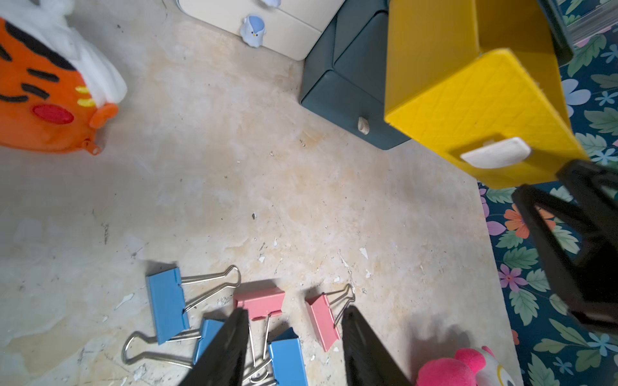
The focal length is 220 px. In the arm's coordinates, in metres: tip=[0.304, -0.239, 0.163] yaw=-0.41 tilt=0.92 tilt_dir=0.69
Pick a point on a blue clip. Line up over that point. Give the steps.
Blue clip: at (286, 354)
Where the gripper would land: (223, 290)
Offset right in the image ≈ 0.065 m
Offset up in the image ≈ -0.058 m
Image right, in the arm's axes = (cos(yaw), sin(yaw)) = (cos(-0.41), sin(-0.41)) = (0.917, -0.399)
Image up, in the arm's axes = (-sin(yaw), cos(yaw)) = (0.399, 0.917)
Move = offset right × image right + offset up × image up = 0.065 × (0.917, -0.399) + (-0.058) × (0.399, 0.917) = (0.036, -0.079) m
New position = tip + move = (0.304, -0.239) + (0.036, -0.079) = (0.340, -0.318) m
Length of the move = √(0.036² + (-0.079)²) = 0.087 m
Lined up to begin with (within 0.02 m)? 0.087 ≥ 0.02, so no
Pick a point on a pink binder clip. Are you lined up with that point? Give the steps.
Pink binder clip: at (318, 304)
Where the gripper would land: (223, 290)
Offset right in the image ≈ 0.106 m
Offset up in the image ≈ -0.018 m
Image right, in the arm's axes = (cos(yaw), sin(yaw)) = (cos(-0.41), sin(-0.41)) = (0.917, -0.399)
Image up, in the arm's axes = (-sin(yaw), cos(yaw)) = (0.399, 0.917)
Move = offset right × image right + offset up × image up = 0.106 × (0.917, -0.399) + (-0.018) × (0.399, 0.917) = (0.090, -0.059) m
New position = tip + move = (0.304, -0.239) + (0.090, -0.059) = (0.394, -0.298) m
Length of the move = √(0.090² + (-0.059)²) = 0.108 m
Lined up (within 0.02 m)? 0.108 ≥ 0.02, so no
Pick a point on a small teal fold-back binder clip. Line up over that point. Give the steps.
Small teal fold-back binder clip: at (166, 283)
Where the gripper would land: (223, 290)
Offset right in the image ≈ -0.052 m
Offset up in the image ≈ 0.008 m
Image right, in the arm's axes = (cos(yaw), sin(yaw)) = (cos(-0.41), sin(-0.41)) = (0.917, -0.399)
Image up, in the arm's axes = (-sin(yaw), cos(yaw)) = (0.399, 0.917)
Move = offset right × image right + offset up × image up = -0.052 × (0.917, -0.399) + 0.008 × (0.399, 0.917) = (-0.044, 0.028) m
New position = tip + move = (0.304, -0.239) + (-0.044, 0.028) = (0.260, -0.211) m
Length of the move = √((-0.044)² + 0.028²) = 0.052 m
Lined up to begin with (within 0.02 m)? 0.052 ≥ 0.02, so no
